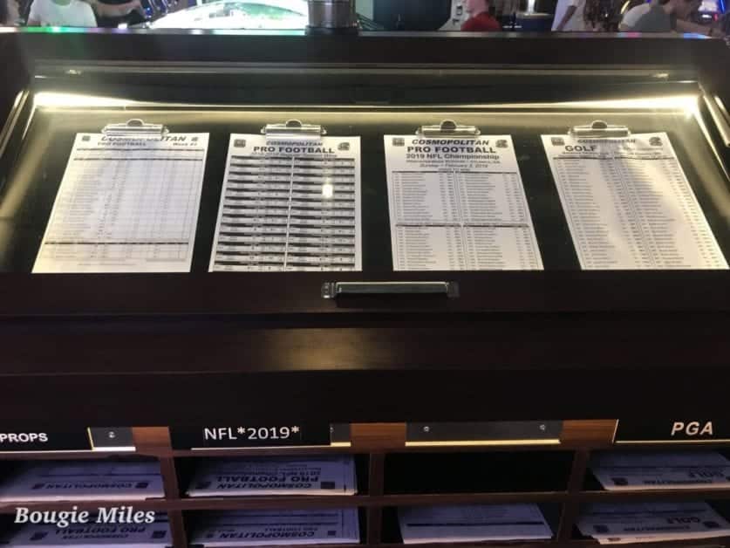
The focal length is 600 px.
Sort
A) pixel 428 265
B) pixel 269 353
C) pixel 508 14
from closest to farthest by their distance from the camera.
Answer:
pixel 269 353
pixel 428 265
pixel 508 14

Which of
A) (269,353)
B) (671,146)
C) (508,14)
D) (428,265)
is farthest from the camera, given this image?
(508,14)

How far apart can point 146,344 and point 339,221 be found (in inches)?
15.6

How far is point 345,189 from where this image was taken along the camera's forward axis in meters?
1.11

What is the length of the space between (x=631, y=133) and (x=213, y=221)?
840 mm

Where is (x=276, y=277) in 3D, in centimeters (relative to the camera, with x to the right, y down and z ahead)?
(-13, 0, 90)

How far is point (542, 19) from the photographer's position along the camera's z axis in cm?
264

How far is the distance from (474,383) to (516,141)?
0.58 meters

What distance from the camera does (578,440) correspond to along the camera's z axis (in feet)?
2.99

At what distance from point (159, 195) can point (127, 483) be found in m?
0.50

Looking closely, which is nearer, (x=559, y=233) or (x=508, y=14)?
(x=559, y=233)

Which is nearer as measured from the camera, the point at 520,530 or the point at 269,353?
the point at 269,353

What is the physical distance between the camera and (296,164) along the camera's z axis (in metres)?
1.14

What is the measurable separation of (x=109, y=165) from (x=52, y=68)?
23 cm

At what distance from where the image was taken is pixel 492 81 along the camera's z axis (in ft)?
3.93

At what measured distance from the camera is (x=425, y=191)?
111cm

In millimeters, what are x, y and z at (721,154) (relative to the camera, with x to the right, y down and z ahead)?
(666, -222, 1119)

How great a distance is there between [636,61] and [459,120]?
371 millimetres

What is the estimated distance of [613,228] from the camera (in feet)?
3.51

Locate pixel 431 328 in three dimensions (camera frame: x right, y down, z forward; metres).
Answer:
(0.10, 0.08, 0.87)

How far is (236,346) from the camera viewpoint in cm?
83

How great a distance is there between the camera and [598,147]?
1190 mm

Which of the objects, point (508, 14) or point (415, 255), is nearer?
point (415, 255)
